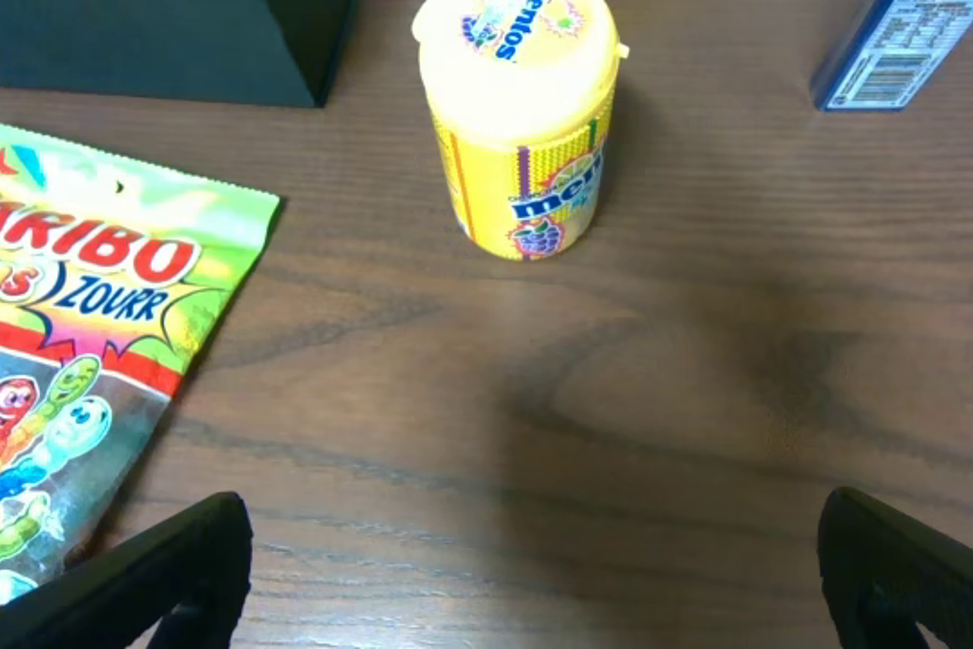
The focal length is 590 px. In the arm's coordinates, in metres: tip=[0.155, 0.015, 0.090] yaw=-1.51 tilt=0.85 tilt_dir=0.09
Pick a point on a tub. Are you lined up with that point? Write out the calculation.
Tub: pixel (516, 125)
Spot straight below the gripper: (534, 560)
Offset right in the picture ≈ -0.003 m
Offset up in the picture ≈ 0.104 m
Picture right, in the arm's axes = (cos(yaw), sin(yaw)) = (cos(-1.51), sin(-1.51)) = (0.061, -0.998)
Picture up, in the arm's axes = (-sin(yaw), cos(yaw)) = (0.998, 0.061)
Move = offset right × picture right + offset up × picture up = -0.003 × (0.061, -0.998) + 0.104 × (0.998, 0.061) = (0.104, 0.009) m
New position = tip + move = (0.155, 0.015) + (0.104, 0.009) = (0.259, 0.024) m
Distance to move = √(0.104² + 0.009²) = 0.104 m
Lined up (within 0.02 m)? 0.104 ≥ 0.02, so no
